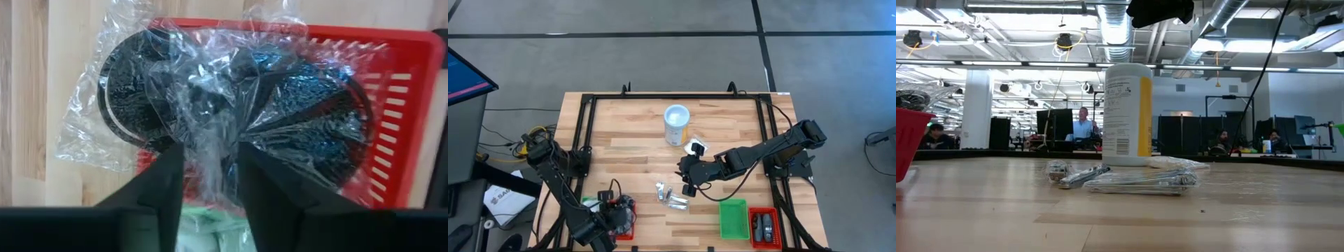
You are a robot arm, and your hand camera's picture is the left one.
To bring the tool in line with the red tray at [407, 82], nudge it right.
